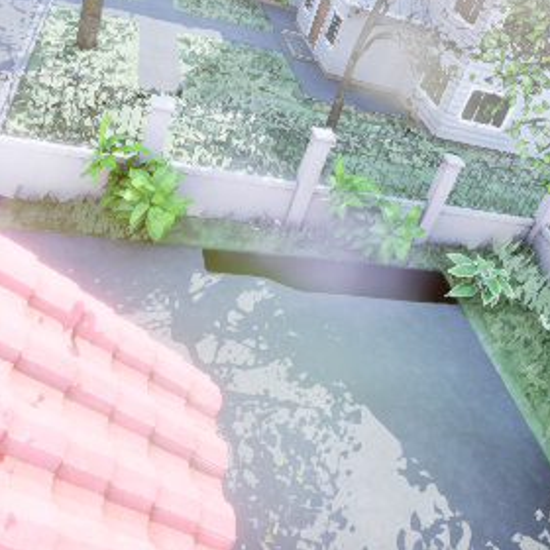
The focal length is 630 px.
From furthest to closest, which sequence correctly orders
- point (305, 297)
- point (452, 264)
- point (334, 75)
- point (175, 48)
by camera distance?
point (334, 75) → point (175, 48) → point (452, 264) → point (305, 297)

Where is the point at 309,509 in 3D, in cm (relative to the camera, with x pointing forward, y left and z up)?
(943, -55, -307)

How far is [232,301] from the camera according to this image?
40.0ft

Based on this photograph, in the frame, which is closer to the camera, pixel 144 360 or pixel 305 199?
pixel 144 360

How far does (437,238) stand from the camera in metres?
15.5

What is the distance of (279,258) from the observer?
13539mm

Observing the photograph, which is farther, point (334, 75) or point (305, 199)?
point (334, 75)

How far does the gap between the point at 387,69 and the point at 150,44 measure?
8.59 m

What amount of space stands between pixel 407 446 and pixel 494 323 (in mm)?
4545

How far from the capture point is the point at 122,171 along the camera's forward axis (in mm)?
12206

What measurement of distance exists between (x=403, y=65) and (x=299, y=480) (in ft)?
56.6

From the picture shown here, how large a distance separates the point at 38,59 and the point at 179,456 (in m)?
15.4

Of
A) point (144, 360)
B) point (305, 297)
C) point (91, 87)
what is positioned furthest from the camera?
point (91, 87)

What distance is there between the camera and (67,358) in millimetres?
4560

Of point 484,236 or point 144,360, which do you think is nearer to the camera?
point 144,360

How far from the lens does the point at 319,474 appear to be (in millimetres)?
9887

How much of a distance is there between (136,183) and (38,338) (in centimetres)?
680

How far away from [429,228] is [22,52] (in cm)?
1207

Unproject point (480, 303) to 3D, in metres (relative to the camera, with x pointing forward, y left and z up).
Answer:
(14.34, -4.74, -0.63)

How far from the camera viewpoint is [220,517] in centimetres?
506

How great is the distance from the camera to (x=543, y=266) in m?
15.6

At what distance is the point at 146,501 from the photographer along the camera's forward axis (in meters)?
4.53

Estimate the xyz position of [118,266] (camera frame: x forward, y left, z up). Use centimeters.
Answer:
(1210, 273, 28)
